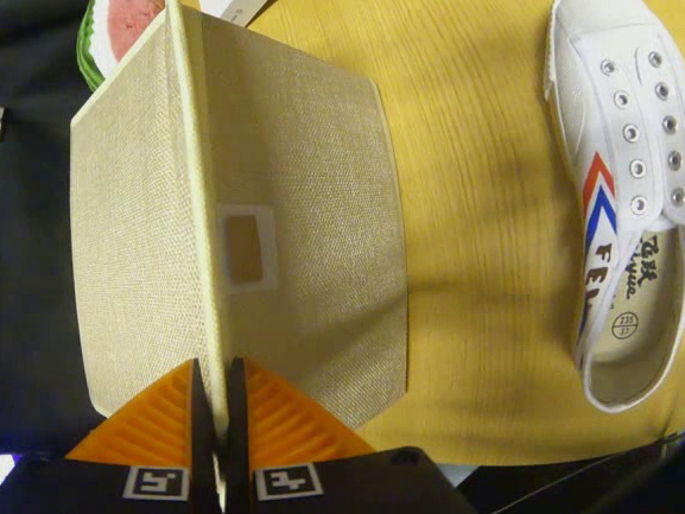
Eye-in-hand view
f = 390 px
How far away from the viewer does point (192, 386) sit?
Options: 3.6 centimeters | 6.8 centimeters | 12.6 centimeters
12.6 centimeters
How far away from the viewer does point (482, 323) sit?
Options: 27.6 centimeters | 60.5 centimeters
27.6 centimeters
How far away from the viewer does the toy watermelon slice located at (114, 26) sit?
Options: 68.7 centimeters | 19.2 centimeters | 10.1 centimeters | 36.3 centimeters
36.3 centimeters
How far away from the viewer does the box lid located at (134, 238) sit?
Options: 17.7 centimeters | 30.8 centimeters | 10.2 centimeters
17.7 centimeters
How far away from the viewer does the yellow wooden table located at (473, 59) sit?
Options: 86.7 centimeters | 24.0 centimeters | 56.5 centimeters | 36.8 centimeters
24.0 centimeters
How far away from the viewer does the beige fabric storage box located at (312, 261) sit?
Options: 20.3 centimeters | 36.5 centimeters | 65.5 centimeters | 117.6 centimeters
20.3 centimeters
